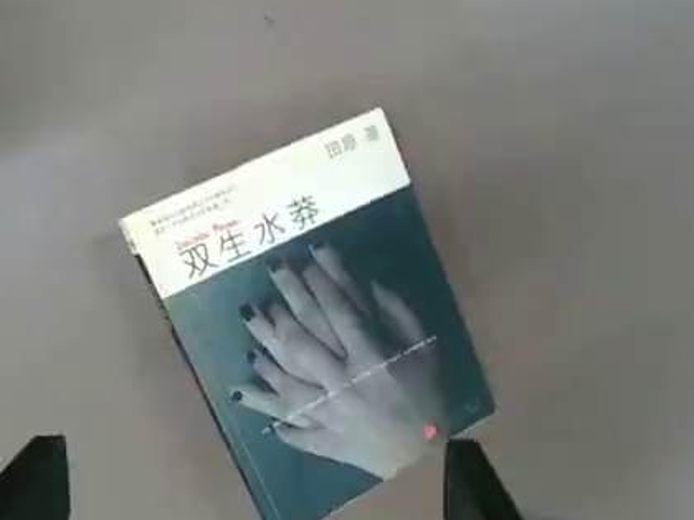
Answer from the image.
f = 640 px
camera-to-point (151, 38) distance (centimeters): 36
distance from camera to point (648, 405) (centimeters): 46
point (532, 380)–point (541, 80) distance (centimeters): 20
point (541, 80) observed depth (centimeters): 41
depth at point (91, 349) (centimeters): 38
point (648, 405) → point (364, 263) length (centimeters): 23
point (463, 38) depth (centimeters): 40
